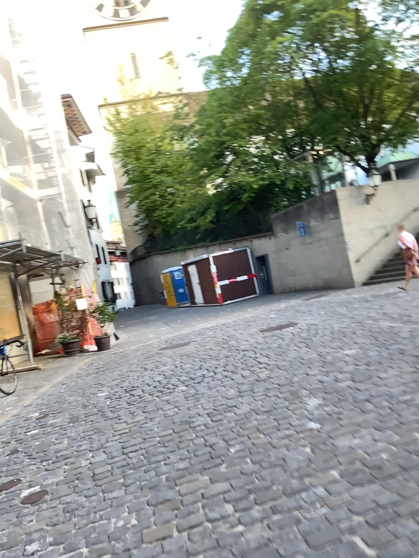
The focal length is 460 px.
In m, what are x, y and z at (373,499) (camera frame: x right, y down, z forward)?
(0.83, 1.15, 2.34)

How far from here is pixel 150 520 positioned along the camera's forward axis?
263cm

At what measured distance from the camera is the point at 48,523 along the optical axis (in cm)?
287

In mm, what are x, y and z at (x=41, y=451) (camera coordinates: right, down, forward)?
(-1542, 1648, 4273)

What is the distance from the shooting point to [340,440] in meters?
3.12

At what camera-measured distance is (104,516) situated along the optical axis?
280 cm

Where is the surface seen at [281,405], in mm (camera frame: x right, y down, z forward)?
(652, 1183, 4129)

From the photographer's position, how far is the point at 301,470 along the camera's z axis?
2.80 metres

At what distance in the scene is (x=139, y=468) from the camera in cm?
340

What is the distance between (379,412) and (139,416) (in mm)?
2362

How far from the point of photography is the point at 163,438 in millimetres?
3918

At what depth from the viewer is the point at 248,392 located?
474 centimetres

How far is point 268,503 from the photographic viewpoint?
2.51 meters

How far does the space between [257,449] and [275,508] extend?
0.82 meters
